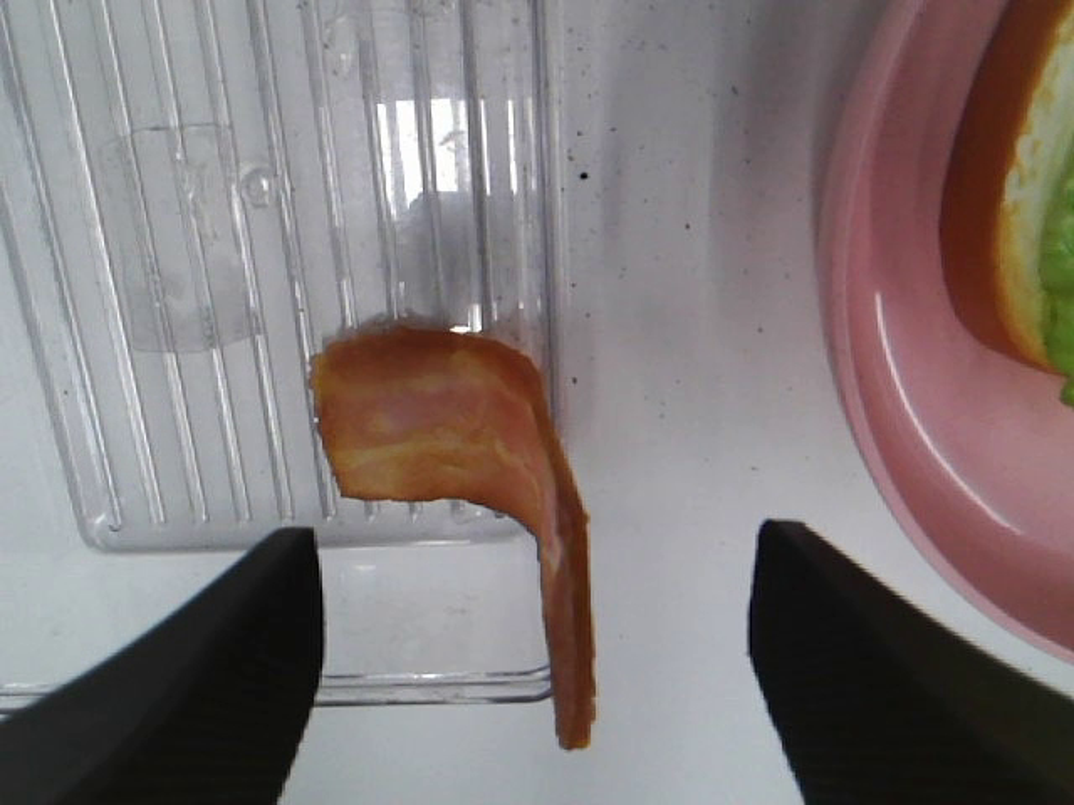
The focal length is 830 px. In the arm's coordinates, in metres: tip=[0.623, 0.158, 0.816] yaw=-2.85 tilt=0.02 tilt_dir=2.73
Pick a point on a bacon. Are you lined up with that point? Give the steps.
Bacon: at (430, 415)
Where the gripper would land: (529, 486)
Offset right in the picture ≈ -0.023 m
Offset up in the picture ≈ -0.011 m, ignoring height (the point only appears above the landing spot because of the viewpoint)
Picture right, in the arm's axes = (cos(yaw), sin(yaw)) = (cos(-2.85), sin(-2.85)) = (-0.958, -0.287)
Picture up, in the arm's axes = (-sin(yaw), cos(yaw)) = (0.287, -0.958)
Move = offset right × picture right + offset up × picture up = -0.023 × (-0.958, -0.287) + (-0.011) × (0.287, -0.958) = (0.019, 0.017) m
Goal = tip + move = (0.623, 0.158) + (0.019, 0.017) = (0.642, 0.175) m
Length of the move = √(0.019² + 0.017²) = 0.025 m
Lined up (within 0.02 m)? 0.025 ≥ 0.02, so no
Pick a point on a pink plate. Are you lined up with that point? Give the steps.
Pink plate: at (964, 431)
Where the gripper would land: (529, 486)
Offset right in the picture ≈ 0.103 m
Offset up in the picture ≈ -0.010 m, ignoring height (the point only appears above the landing spot because of the viewpoint)
Picture right, in the arm's axes = (cos(yaw), sin(yaw)) = (cos(-2.85), sin(-2.85)) = (-0.958, -0.287)
Picture up, in the arm's axes = (-sin(yaw), cos(yaw)) = (0.287, -0.958)
Move = offset right × picture right + offset up × picture up = 0.103 × (-0.958, -0.287) + (-0.010) × (0.287, -0.958) = (-0.102, -0.020) m
Goal = tip + move = (0.623, 0.158) + (-0.102, -0.020) = (0.521, 0.138) m
Length of the move = √((-0.102)² + (-0.020)²) = 0.104 m
Lined up (within 0.02 m)? 0.104 ≥ 0.02, so no
